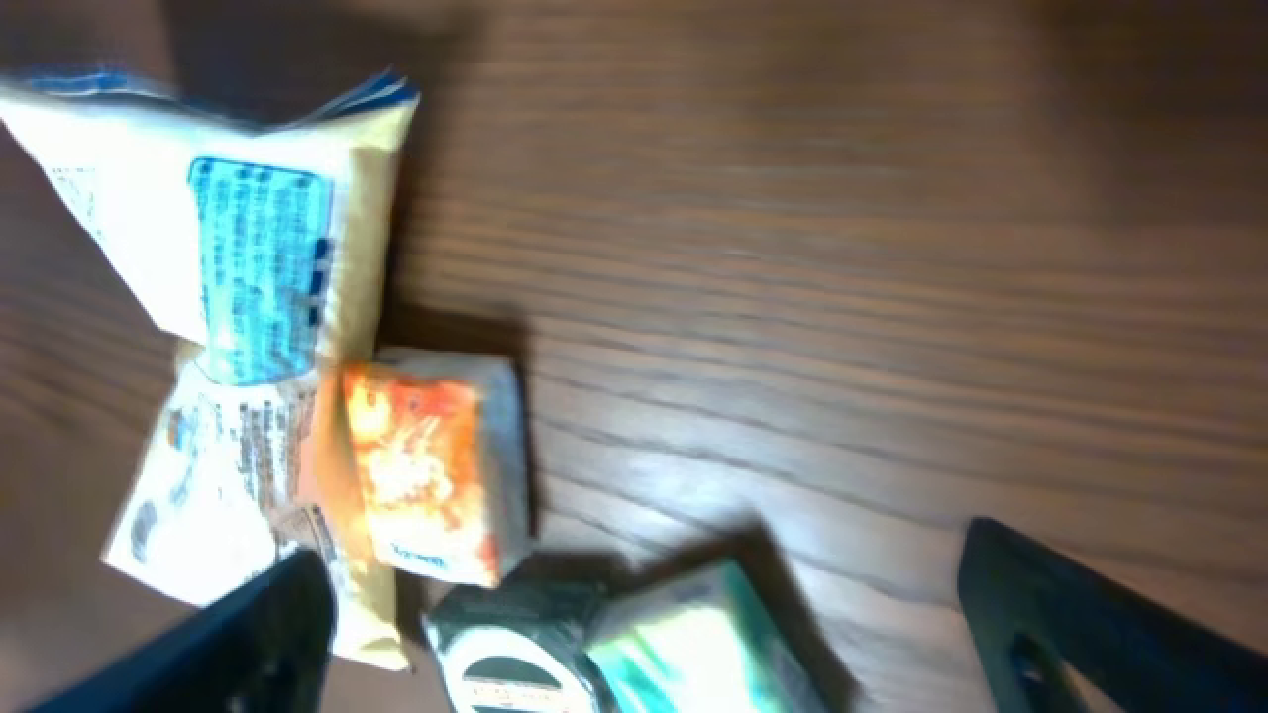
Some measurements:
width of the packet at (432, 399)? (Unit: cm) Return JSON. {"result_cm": 5.2}
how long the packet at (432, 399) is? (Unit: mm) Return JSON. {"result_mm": 76}
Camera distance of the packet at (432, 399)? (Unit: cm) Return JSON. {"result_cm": 19.4}
